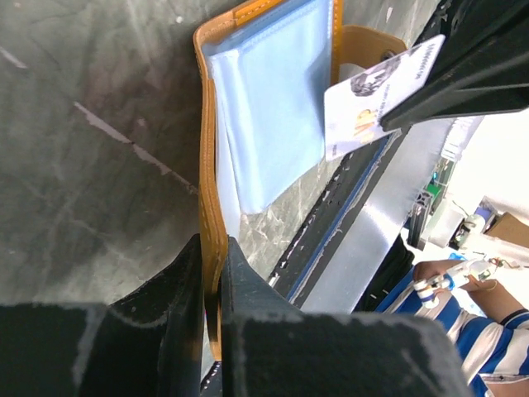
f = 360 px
Which horizontal direction does the card holder located at (274, 47) take toward the white card located at (364, 97) in this image, right or left? Right
Will the fingertips go beyond the card holder located at (274, 47) if the gripper is pushed forward 65 millimetres? Yes or no? Yes
Suppose the gripper extends 40 millimetres forward. Do the fingertips end up beyond the point level with the white card located at (364, 97)? Yes or no? No
